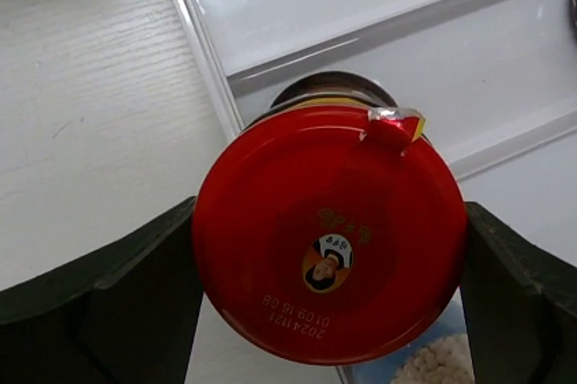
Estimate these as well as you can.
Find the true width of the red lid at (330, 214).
~0.063 metres
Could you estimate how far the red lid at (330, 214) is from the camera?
~0.123 metres
